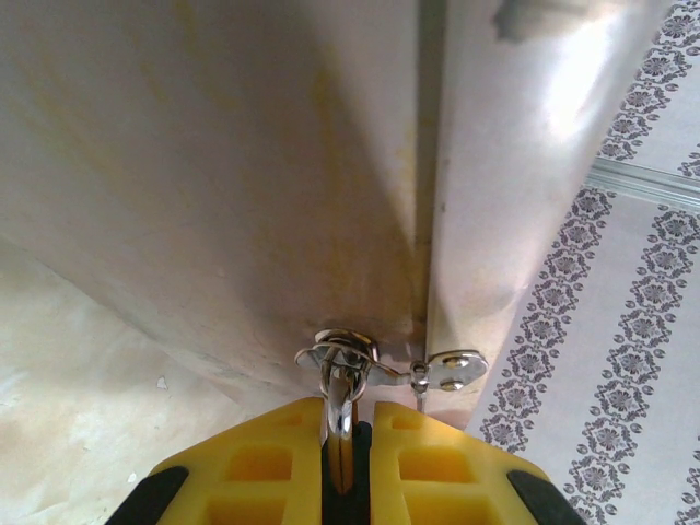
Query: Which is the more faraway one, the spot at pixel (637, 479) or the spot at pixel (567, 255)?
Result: the spot at pixel (567, 255)
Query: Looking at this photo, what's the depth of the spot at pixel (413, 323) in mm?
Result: roughly 77 mm
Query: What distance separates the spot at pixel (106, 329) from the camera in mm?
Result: roughly 177 mm
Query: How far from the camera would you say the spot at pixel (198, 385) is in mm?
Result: roughly 249 mm
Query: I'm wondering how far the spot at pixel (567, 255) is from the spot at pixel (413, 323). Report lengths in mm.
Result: roughly 752 mm
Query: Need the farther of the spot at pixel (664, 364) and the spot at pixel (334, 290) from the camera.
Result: the spot at pixel (664, 364)
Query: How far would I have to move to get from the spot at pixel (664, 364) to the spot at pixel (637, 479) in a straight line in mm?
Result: roughly 172 mm
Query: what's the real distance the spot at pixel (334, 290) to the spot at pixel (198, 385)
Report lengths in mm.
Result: roughly 202 mm
